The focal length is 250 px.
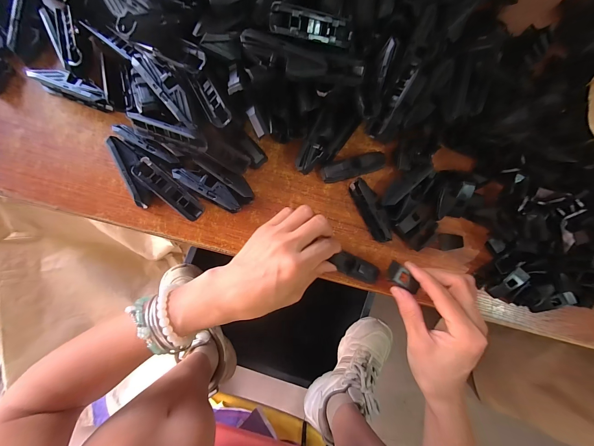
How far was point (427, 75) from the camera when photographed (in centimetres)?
26.0

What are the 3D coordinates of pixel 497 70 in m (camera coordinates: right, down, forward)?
(0.216, -0.164, 0.273)

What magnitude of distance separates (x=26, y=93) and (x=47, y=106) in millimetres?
26

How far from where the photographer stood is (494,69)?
272 millimetres

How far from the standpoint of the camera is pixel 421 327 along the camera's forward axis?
23.4 centimetres

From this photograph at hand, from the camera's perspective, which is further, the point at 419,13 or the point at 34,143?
the point at 34,143

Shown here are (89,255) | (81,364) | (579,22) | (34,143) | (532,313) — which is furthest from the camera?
(89,255)

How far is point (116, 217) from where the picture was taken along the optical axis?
255mm

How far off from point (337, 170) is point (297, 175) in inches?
1.70

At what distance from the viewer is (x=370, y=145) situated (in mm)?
294

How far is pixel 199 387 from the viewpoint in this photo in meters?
0.323

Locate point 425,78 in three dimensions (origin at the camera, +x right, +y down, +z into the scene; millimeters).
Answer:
(132, -148, 260)

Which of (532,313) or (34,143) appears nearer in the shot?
(34,143)

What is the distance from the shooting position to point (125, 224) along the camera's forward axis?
253 mm

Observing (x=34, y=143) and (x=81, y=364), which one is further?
(x=34, y=143)

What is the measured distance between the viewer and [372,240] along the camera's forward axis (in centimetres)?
28.2

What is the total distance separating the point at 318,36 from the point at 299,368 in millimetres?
660

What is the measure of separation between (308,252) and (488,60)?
28.0cm

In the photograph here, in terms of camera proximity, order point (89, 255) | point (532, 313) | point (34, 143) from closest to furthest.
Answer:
point (34, 143)
point (532, 313)
point (89, 255)

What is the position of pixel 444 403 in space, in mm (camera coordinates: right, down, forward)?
(136, 166, 234)

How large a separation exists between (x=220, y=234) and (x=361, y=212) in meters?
0.155

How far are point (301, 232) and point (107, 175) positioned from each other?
210 millimetres

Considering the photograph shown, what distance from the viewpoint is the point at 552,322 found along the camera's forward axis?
293 mm
